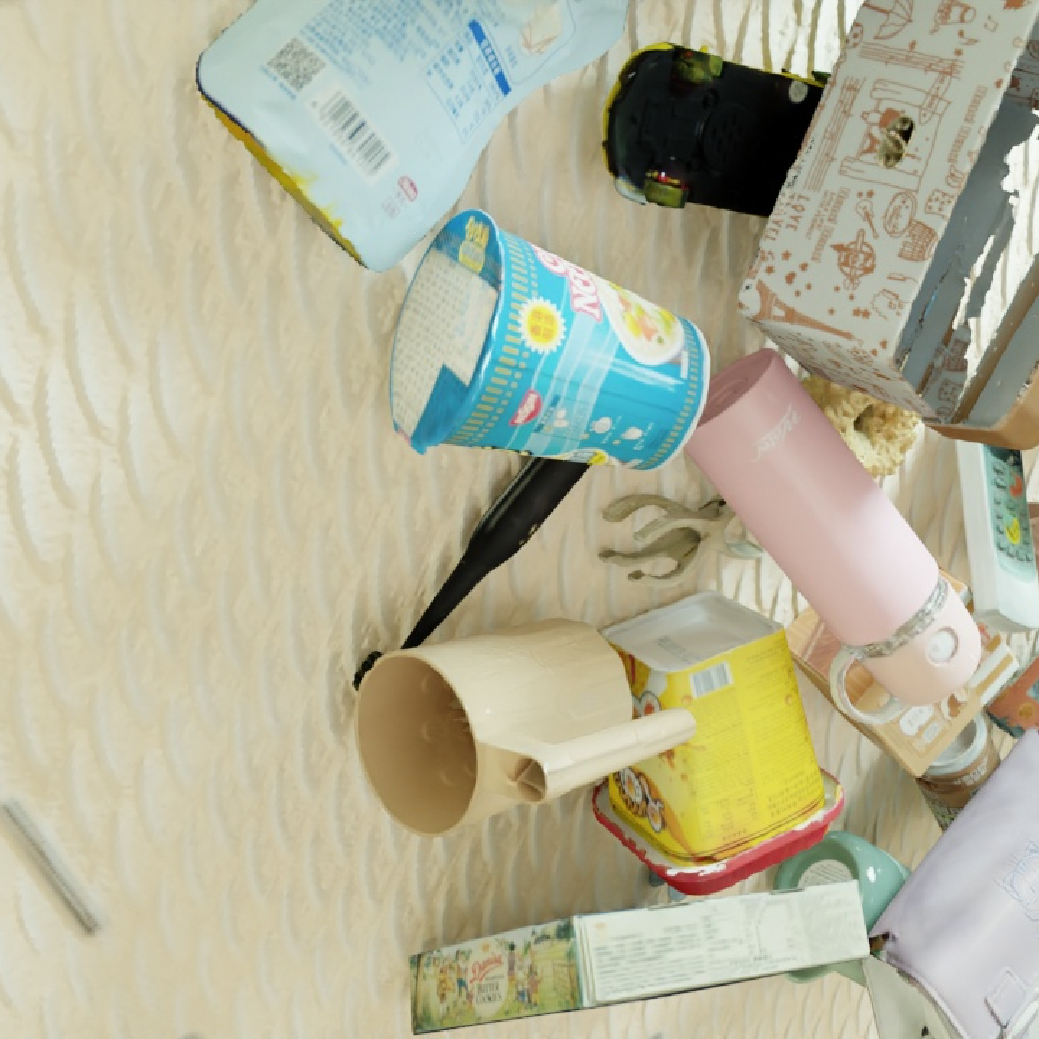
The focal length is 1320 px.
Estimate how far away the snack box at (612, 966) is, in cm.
70.6
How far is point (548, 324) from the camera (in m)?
0.50
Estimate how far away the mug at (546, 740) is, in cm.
60.7
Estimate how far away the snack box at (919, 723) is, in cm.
78.5
